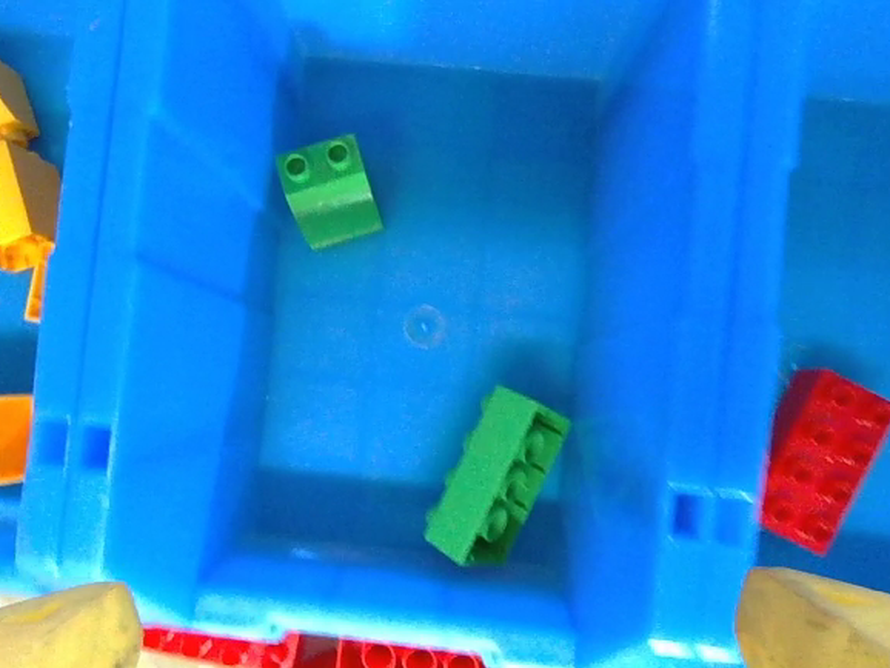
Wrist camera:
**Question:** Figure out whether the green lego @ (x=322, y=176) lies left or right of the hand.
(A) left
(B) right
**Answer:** A

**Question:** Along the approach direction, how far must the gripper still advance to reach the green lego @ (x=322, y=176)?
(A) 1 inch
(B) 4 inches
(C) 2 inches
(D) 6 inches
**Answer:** D

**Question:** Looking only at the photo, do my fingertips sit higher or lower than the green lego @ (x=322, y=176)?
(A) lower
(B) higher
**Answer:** A

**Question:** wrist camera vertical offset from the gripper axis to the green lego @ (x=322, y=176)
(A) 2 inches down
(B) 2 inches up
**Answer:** B

